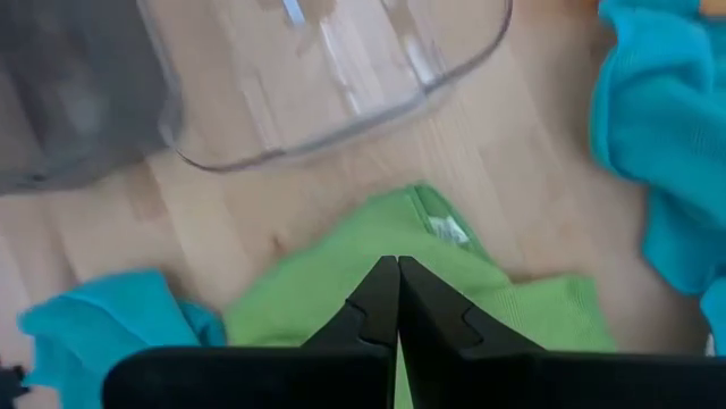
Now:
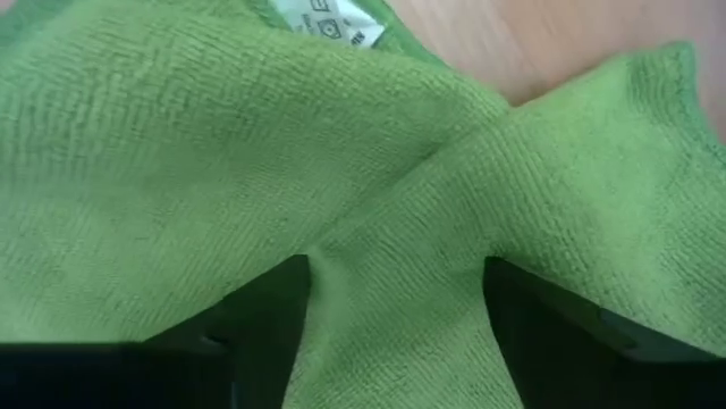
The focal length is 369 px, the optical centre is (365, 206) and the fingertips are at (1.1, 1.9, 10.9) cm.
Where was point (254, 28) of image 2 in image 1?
[423, 233]
